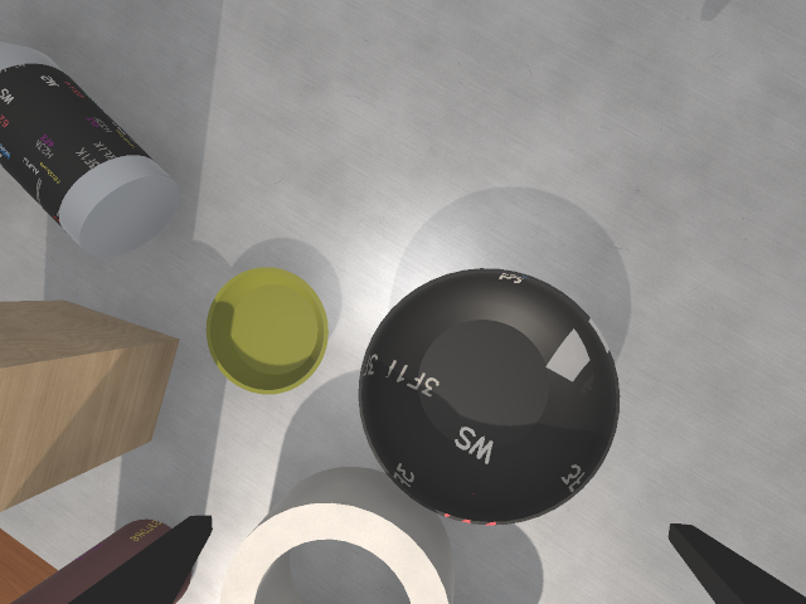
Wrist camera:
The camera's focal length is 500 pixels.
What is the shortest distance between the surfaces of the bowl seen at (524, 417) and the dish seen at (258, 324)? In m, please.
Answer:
0.027
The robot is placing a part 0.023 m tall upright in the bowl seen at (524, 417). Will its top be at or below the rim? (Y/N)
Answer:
Y
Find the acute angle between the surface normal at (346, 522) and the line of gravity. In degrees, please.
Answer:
0
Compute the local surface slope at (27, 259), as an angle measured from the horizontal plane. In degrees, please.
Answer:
0
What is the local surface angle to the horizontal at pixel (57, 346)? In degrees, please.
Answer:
90
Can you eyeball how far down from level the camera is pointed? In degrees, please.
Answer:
83
